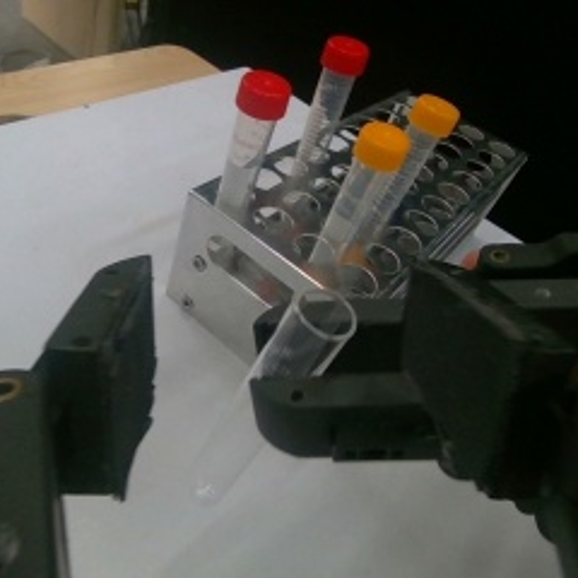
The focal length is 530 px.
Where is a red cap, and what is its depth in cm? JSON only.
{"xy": [263, 92], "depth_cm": 20.3}
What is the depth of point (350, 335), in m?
0.120
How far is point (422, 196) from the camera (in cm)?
28.9
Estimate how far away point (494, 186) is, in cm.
32.3
